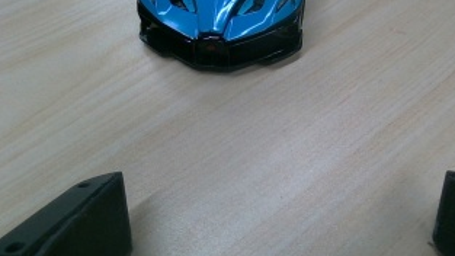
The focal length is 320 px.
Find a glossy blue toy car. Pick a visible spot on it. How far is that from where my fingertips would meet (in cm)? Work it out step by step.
Where the fingertips would meet: at (277, 183), depth ≈ 11.4 cm
Glossy blue toy car: at (226, 28), depth ≈ 11.5 cm
Ahead = object depth − fingertip depth = 11.5 − 11.4 = 0.1 cm
Right of the fingertips ≈ -1.8 cm
Down from the fingertips ≈ -5.7 cm
Distance = √(ahead² + right² + down²) = √(0.1² + (-1.8)² + (-5.7)²) = 6.0 cm
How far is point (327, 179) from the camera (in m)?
0.106
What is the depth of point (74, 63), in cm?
12.9
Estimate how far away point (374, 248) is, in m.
0.096
